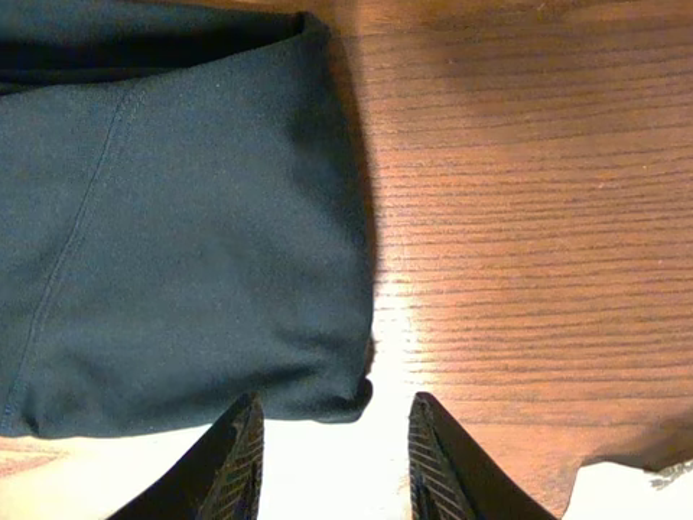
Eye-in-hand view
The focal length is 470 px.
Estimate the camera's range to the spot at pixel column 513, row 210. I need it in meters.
0.178 m
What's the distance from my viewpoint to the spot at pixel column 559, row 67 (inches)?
6.3 in
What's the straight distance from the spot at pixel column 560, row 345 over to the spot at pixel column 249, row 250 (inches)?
5.3 in
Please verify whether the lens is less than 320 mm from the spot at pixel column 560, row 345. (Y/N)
Y
